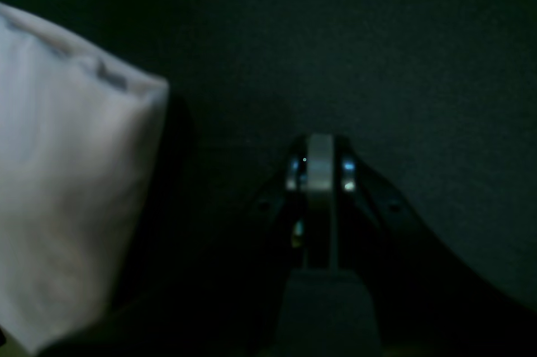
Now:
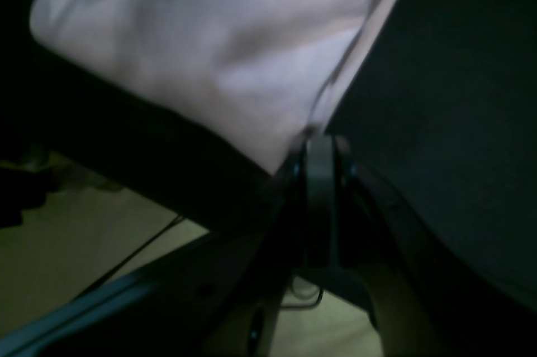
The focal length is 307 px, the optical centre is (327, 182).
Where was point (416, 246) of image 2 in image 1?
on the gripper
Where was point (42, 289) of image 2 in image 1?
out of view
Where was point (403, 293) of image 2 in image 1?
on the gripper
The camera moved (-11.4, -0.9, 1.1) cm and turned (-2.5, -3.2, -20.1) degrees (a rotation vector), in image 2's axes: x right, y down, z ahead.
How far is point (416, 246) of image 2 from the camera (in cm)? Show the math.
Same point in image 1: it moves with the camera, so can't triangulate
Estimated depth ≈ 6.6 cm
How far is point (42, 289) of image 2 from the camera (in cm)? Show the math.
Same point in image 1: out of view, so can't triangulate
Estimated depth ≈ 109.9 cm
